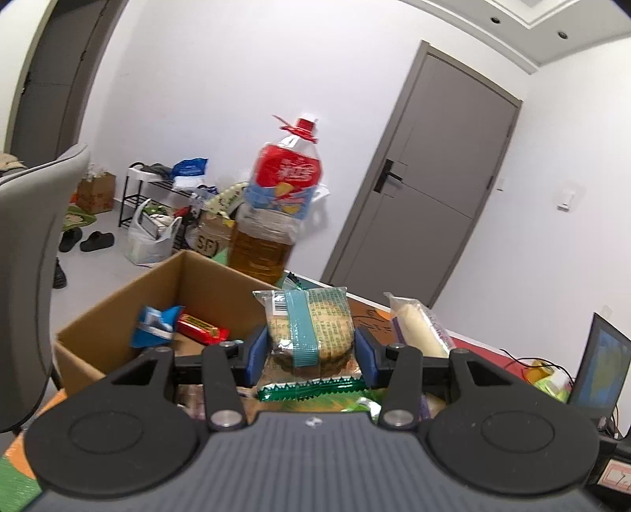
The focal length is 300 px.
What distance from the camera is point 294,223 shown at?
18.82 inches

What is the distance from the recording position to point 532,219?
4.035 ft

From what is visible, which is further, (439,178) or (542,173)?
(439,178)

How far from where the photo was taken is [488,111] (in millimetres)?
1582

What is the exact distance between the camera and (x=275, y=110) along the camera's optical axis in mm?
1729

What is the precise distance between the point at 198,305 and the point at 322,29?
2.012m

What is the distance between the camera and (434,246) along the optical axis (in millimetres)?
1931

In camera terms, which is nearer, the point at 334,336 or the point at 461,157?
the point at 334,336

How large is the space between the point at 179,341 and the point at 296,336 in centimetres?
21.5

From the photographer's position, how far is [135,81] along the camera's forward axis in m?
1.683

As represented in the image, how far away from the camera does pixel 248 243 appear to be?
470 millimetres

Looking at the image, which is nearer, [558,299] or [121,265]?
[558,299]

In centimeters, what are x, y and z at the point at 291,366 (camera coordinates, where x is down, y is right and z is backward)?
(5.0, -1.0, -13.7)

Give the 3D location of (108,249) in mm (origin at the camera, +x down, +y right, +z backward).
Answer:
(-89, -1342, -1588)

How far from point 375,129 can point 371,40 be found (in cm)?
65.8

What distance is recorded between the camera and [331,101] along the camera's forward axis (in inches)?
66.36

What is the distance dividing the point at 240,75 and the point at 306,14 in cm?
64.6
